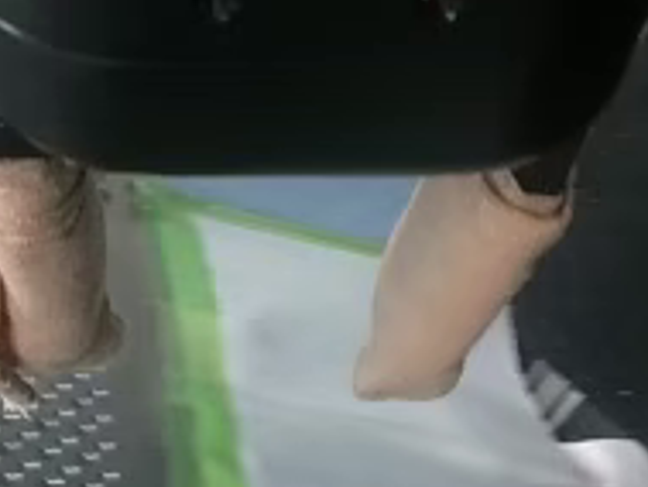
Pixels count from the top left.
Operator: How far back from the lens is point (x=193, y=293)?
A: 66.3 cm
B: 33.5 cm
Robot: A
Operator: How far back from the lens is point (x=612, y=145)?
A: 18.4 cm
B: 37.1 cm
C: 150.9 cm
D: 74.8 cm
Robot: D
Operator: How far back from the lens is point (x=577, y=457)?
A: 142.1 cm
B: 72.5 cm
C: 278.4 cm
Robot: B
Operator: How far back from the lens is point (x=358, y=464)?
A: 94.2 cm
B: 148.6 cm
C: 234.5 cm
D: 59.7 cm
Robot: D
Operator: How far back from the lens is point (x=49, y=457)?
A: 102.6 cm
B: 49.5 cm
Robot: B
Operator: How far back from the lens is point (x=197, y=368)?
A: 129.2 cm
B: 59.8 cm
Robot: B
